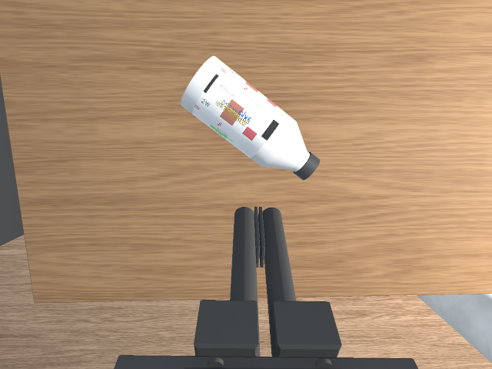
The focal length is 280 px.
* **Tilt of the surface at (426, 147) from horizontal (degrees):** 0
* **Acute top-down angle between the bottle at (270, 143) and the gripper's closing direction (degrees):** 36
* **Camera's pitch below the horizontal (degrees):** 79
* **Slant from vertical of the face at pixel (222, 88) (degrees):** 76
